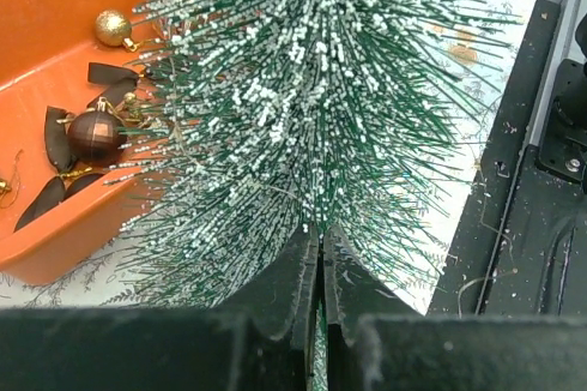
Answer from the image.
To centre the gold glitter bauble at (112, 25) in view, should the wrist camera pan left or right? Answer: left
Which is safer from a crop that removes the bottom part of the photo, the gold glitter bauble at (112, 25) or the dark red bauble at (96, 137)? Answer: the gold glitter bauble
